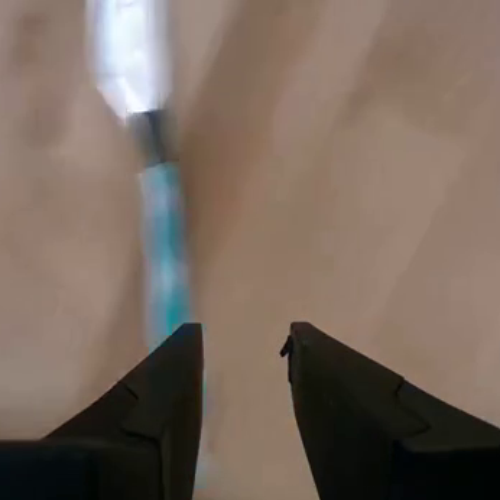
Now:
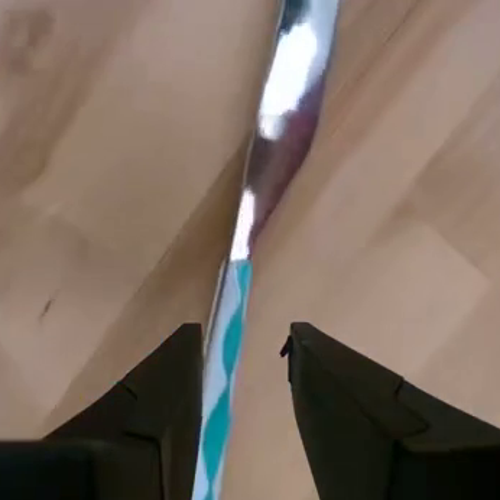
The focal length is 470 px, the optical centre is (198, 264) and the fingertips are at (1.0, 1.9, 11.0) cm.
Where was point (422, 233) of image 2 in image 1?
[383, 118]
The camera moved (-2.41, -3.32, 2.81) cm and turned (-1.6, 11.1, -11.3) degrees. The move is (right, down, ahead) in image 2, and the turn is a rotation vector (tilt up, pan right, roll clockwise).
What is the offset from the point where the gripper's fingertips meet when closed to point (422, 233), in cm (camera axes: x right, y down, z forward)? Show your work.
Match in image 1: (383, 118)
Lens distortion: small
With the camera's turn undone = (383, 118) rotated by (1.6, -11.1, 11.3) degrees = (310, 141)
Disparity in x = 310 - 422 = -112 px
Pixels from centre = 310 - 198 = 112 px
Depth = (focal length * move right - pixels from centre * move ahead) / disparity = (470 * (-2.41) - 112 * 2.81) / (-112) = (-1132.7 - 314.72) / (-112) = -1447.42 / (-112) = 12.9 cm
Right of the camera = (x - centre x) * depth / focal length = (422 - 198) * 12.9 / 470 = 6.1 cm
Down from the camera = (y - centre y) * depth / focal length = (233 - 264) * 12.9 / 470 = -0.9 cm
From the fingertips = (right, down, depth) - fingertips = (6.1, -0.9, 12.9) - (1.0, 1.9, 11.0) = (5.1, -2.8, 1.9) cm
Would the fingertips close on that exact spot? no
